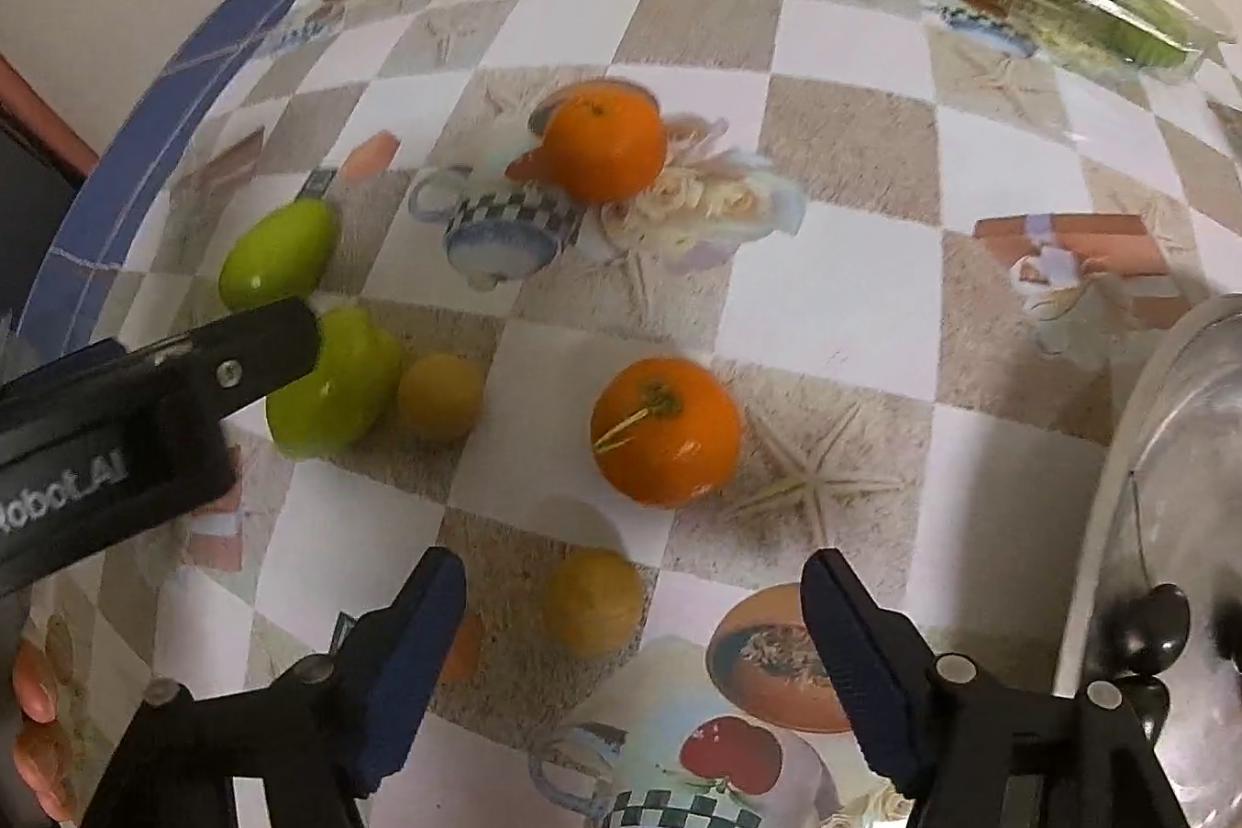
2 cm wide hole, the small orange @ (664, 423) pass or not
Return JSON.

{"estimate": false}

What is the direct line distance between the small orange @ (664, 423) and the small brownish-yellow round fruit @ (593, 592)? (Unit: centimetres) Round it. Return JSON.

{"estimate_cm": 4}

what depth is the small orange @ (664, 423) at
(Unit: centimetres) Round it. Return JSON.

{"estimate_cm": 12}

